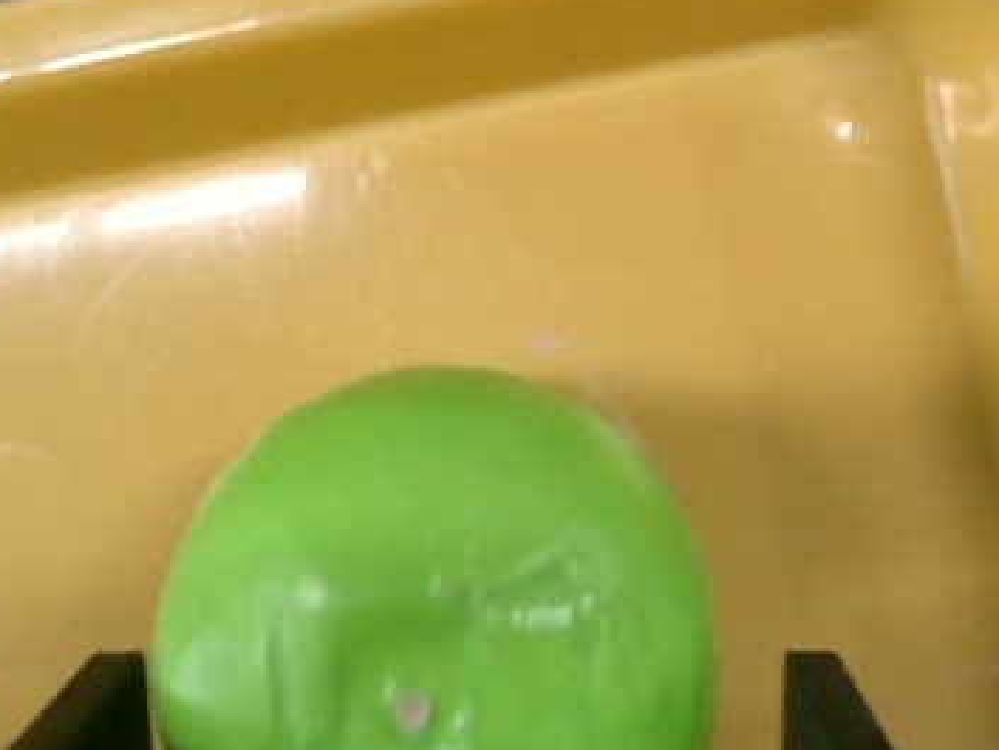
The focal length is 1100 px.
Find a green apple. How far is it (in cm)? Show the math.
Position in the image: (428, 658)
Endpoints: (151, 660), (714, 660)
Size in the image = 714 - 151 = 563 px
True size ≈ 6.6 cm
Depth = focal length × true size / size in the image = 1100 × 6.6 / 563 = 12.9 cm
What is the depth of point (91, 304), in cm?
18.9
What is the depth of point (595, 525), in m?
0.125
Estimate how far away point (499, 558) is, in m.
0.122
